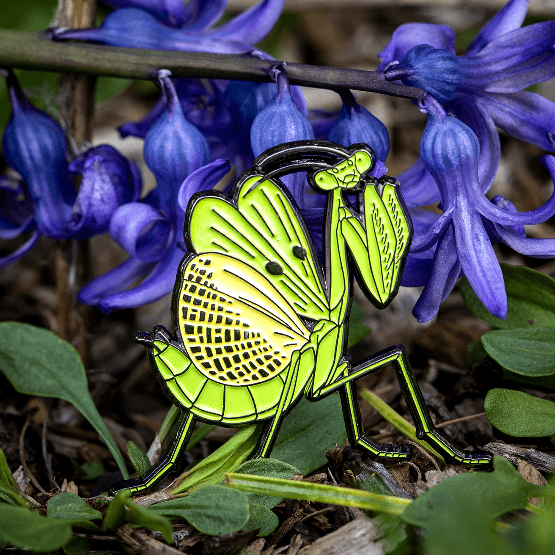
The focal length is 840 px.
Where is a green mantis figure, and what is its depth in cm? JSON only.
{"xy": [283, 304], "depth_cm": 10.6}
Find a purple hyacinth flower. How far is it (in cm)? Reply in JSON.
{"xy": [154, 212], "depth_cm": 11.8}
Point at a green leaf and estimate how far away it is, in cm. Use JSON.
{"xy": [317, 492], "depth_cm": 9.7}
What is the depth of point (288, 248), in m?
0.106
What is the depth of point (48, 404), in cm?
13.8
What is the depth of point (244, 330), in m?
0.106
